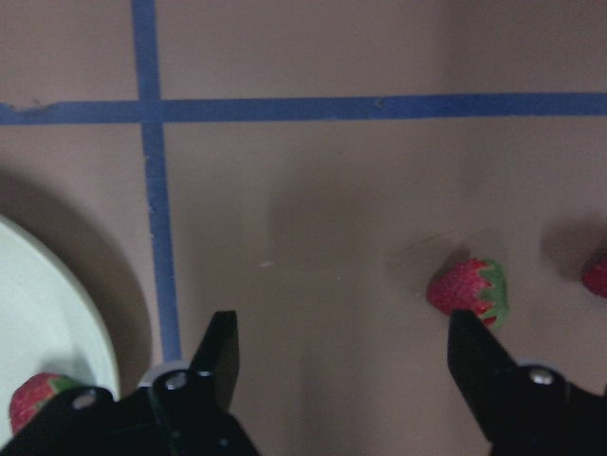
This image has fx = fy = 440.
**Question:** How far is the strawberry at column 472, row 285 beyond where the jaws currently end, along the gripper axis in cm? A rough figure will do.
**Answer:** 4 centimetres

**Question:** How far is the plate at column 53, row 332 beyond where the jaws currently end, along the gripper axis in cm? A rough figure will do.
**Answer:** 5 centimetres

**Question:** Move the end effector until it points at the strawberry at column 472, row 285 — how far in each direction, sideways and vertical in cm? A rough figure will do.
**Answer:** right 6 centimetres and up 1 centimetre

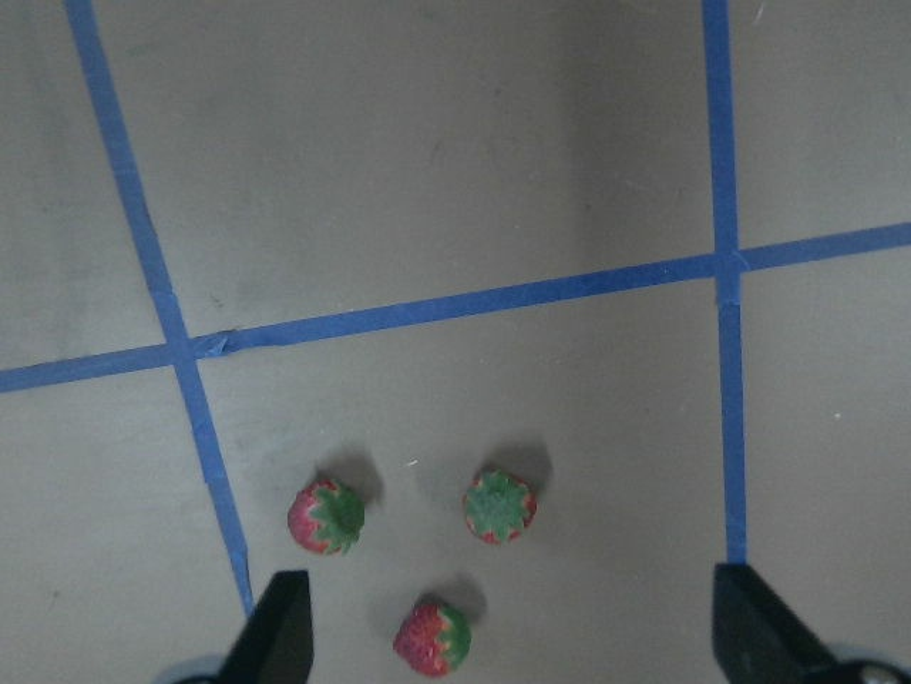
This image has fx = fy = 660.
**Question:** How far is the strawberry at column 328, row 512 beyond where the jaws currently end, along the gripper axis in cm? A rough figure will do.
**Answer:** 12 centimetres

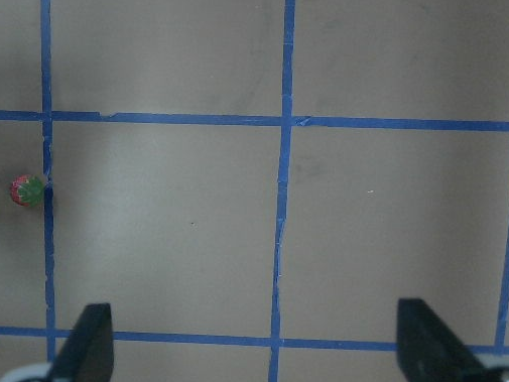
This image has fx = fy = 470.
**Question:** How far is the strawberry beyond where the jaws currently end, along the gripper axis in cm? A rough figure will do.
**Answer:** 30 centimetres

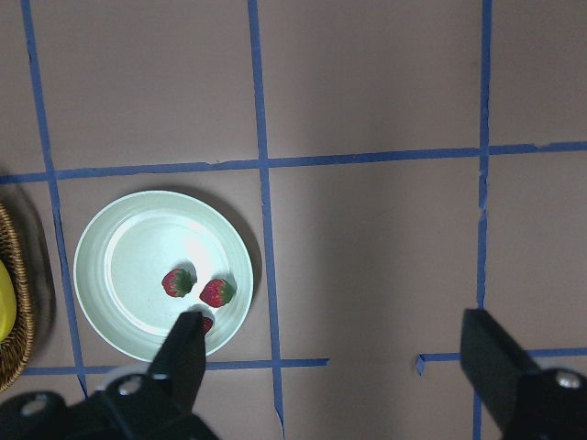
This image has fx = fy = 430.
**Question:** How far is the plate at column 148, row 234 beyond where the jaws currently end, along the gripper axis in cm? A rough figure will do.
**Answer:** 31 centimetres

